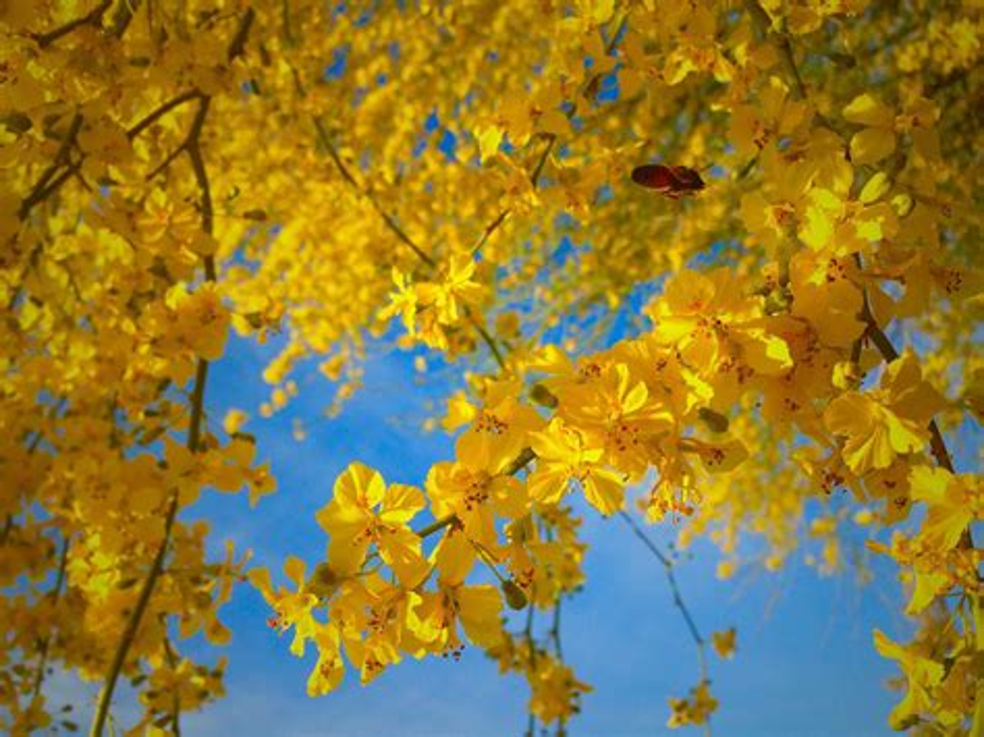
The reddish seed pod has a depth from the camera of 333 mm.
Between the yellow flower at column 885, row 418 and the reddish seed pod at column 667, row 179, the distance is 79 mm.
Measured from the camera, the closer of the point at column 605, row 470 and the point at column 77, row 57 is the point at column 605, row 470.
Measured point to point, the point at column 941, row 524 and the point at column 77, row 57 are 300 mm apart.
